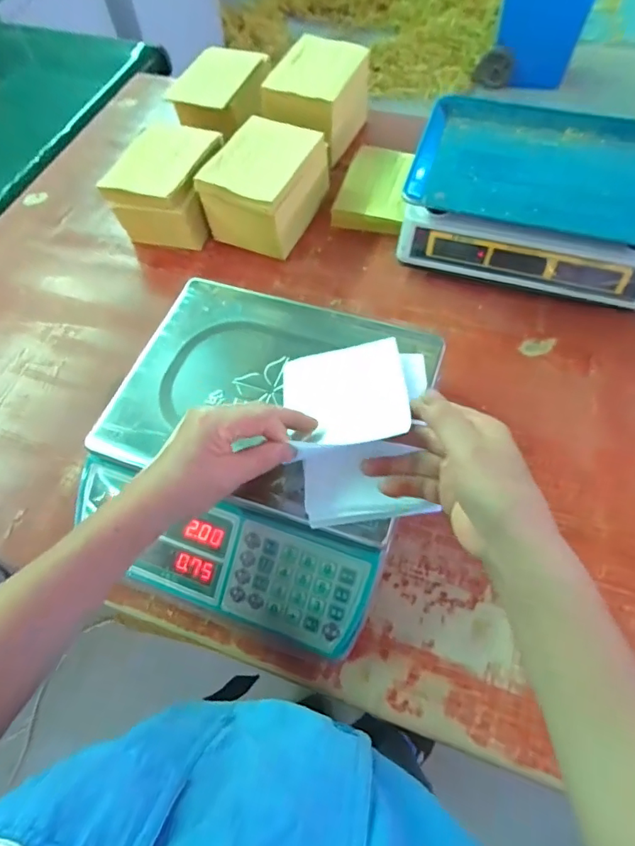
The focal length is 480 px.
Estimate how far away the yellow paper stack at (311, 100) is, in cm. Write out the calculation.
Opposite edges: (357, 44), (296, 125)
Actual size ≈ 16.4 cm
Size in the image = sqrt((357 - 296)^2 + (125 - 44)^2) = 101 px
Distance = focal length * actual size / size in the image = 480 * 16.4 / 101 = 77.9 cm
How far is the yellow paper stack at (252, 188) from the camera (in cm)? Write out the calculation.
Opposite edges: (261, 116), (261, 254)
Actual size ≈ 20.3 cm
Size in the image = 254 - 116 = 138 px
Distance = focal length * actual size / size in the image = 480 * 20.3 / 138 = 70.6 cm
